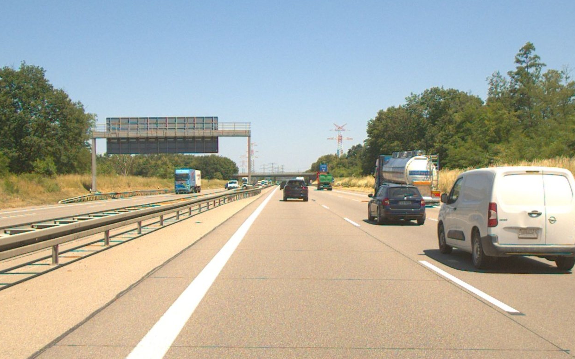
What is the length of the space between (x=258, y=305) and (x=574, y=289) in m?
4.87

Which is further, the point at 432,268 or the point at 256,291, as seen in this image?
the point at 432,268

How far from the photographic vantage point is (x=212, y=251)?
16630mm

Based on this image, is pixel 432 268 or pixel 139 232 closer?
pixel 432 268

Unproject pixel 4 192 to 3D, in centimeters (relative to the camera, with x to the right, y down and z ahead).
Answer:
(-2530, 115, 6739)

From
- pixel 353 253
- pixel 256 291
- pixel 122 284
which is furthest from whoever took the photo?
pixel 353 253

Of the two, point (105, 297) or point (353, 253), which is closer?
point (105, 297)

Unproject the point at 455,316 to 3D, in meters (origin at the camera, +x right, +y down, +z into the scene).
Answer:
(1.94, 1.50, 8.63)

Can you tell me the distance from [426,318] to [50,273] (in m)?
6.80

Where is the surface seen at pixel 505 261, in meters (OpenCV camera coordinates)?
(3.51, 1.27, 12.03)

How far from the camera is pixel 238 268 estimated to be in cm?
1332

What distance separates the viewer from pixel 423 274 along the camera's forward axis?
12.7 metres

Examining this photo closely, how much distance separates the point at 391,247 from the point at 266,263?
472 centimetres

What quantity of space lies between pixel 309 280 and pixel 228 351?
16.3ft

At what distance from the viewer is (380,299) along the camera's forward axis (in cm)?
994

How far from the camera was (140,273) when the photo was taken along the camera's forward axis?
41.5 ft

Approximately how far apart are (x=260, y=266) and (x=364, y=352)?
23.2 ft

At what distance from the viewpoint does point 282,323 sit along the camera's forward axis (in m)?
8.25

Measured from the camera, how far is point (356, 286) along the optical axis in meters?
11.2

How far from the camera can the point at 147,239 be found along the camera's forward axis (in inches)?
778

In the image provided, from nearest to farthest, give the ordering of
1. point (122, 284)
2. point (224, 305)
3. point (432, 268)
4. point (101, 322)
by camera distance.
1. point (101, 322)
2. point (224, 305)
3. point (122, 284)
4. point (432, 268)

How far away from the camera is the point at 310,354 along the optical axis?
6750 millimetres

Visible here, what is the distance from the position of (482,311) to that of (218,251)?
855cm
